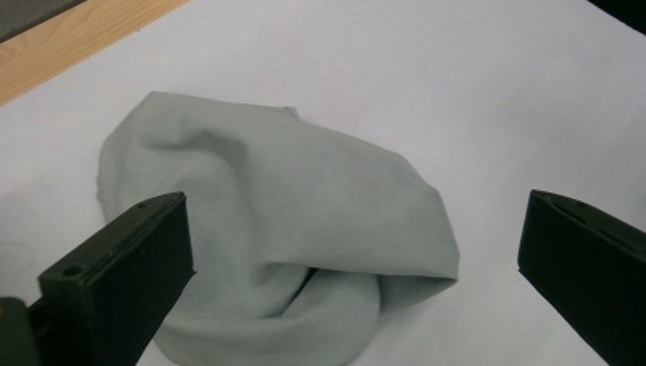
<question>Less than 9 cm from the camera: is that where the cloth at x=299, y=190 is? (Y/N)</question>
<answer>N</answer>
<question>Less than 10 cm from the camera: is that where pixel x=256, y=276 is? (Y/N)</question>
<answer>N</answer>
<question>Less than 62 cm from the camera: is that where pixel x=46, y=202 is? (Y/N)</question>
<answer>Y</answer>
